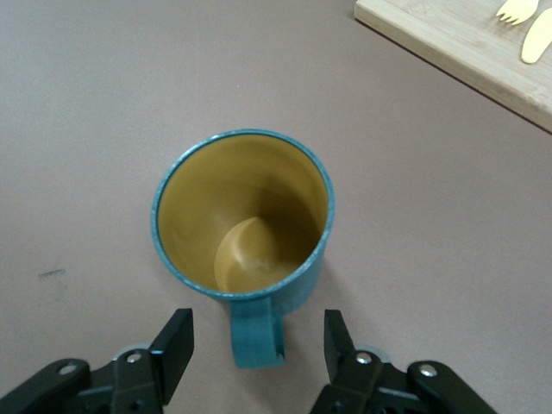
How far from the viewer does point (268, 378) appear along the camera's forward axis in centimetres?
20.6

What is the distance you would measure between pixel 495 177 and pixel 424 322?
0.127m

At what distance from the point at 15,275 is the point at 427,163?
326 mm

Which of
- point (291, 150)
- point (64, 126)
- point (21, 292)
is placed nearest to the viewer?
point (291, 150)

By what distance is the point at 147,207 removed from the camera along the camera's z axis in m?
0.265

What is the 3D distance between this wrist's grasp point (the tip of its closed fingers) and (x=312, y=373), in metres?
0.064

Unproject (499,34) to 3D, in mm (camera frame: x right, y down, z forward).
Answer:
(196, -157, 294)

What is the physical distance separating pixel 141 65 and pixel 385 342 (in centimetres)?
33.5

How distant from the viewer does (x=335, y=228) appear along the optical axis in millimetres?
245

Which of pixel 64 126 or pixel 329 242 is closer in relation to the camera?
pixel 329 242

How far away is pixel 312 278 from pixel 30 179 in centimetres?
25.9

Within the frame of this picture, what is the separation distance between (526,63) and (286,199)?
0.785ft

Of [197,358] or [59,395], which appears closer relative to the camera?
[59,395]

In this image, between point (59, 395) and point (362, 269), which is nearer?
point (59, 395)

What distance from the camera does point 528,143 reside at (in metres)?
0.264

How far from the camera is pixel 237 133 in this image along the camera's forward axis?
0.535 ft

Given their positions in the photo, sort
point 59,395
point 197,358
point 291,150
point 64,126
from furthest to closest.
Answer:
point 64,126 → point 197,358 → point 291,150 → point 59,395

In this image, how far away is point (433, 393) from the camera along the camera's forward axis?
0.094 meters

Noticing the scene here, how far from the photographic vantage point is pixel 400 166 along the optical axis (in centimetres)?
26.3

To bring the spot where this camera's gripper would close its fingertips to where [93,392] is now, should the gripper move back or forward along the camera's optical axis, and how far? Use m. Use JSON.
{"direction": "back", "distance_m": 0.061}

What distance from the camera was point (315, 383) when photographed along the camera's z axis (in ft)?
0.663

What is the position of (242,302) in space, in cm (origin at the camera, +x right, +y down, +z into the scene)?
(-1.4, 3.7, 13.5)

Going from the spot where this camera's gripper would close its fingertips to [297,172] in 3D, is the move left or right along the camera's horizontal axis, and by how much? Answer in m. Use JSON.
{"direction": "right", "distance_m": 0.020}

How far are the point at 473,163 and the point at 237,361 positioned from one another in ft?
0.759

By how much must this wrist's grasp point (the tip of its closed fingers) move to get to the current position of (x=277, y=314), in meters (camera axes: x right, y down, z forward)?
(0.010, -0.012, -0.004)

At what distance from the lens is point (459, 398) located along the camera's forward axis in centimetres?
9.2

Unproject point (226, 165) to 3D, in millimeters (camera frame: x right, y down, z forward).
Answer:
(-28, -24, 180)
